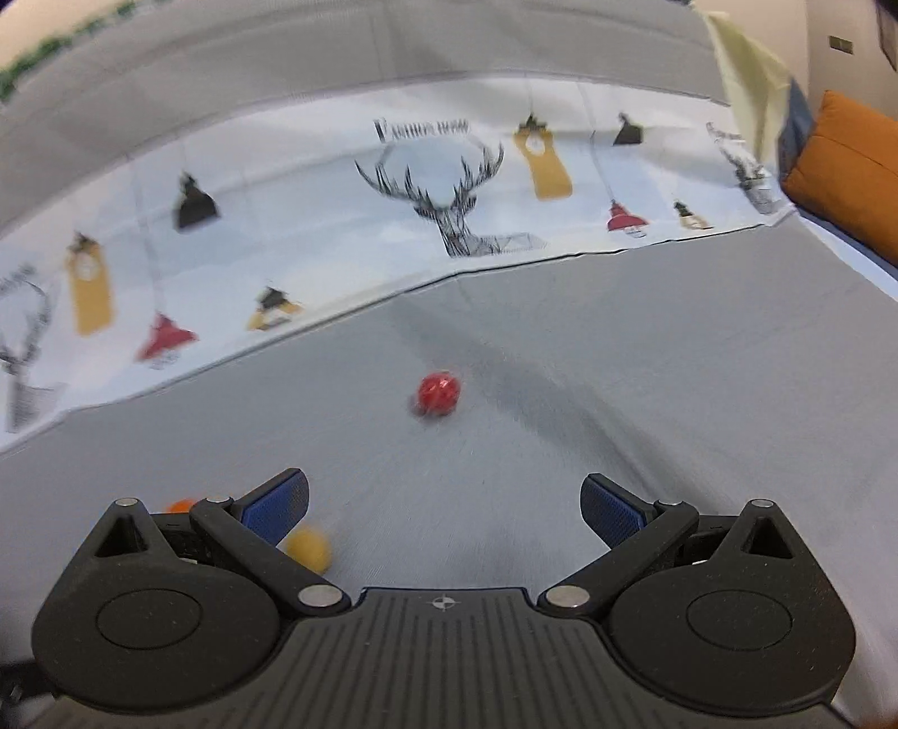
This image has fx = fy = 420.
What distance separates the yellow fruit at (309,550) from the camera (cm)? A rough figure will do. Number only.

21

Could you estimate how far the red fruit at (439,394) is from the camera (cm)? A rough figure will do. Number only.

29

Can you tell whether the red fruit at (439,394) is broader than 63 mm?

No

